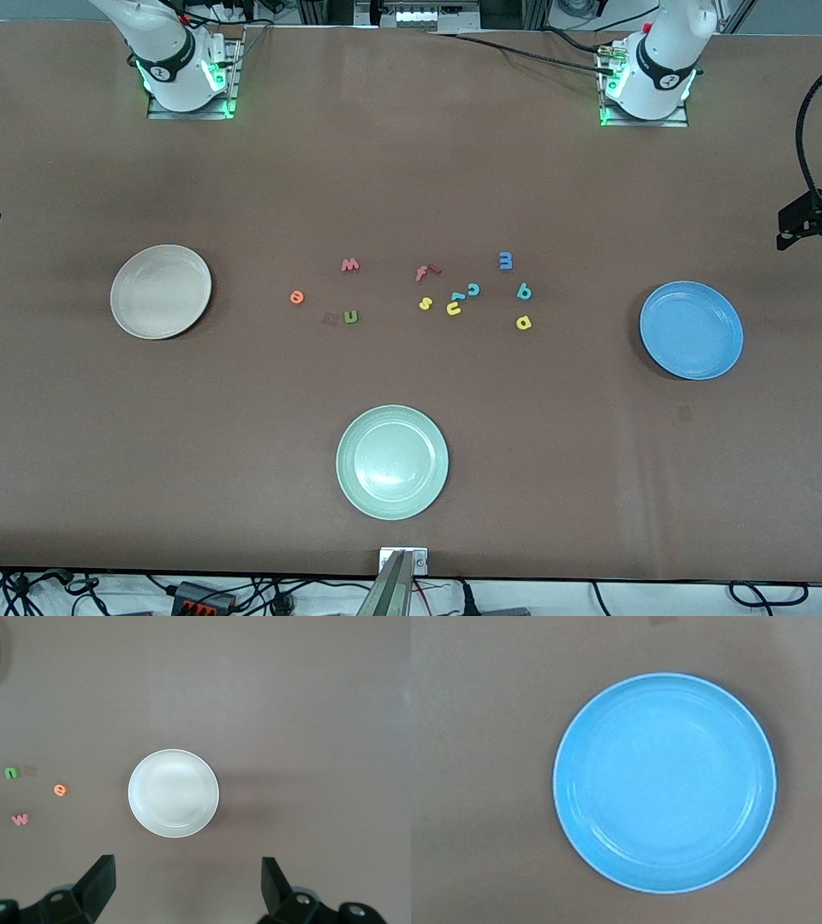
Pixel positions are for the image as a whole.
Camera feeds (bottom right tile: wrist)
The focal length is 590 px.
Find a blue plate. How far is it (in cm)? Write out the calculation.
Position in the image: (663, 783)
Endpoints: (552, 782), (777, 782)
Apparent span = 777 − 552 = 225 px
Real span ≈ 19.9 cm
Depth = focal length × real span / apparent span = 590 × 19.9 / 225 = 52.2 cm
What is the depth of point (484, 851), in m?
0.555
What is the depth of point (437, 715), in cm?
54.3
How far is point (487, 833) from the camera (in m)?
0.553
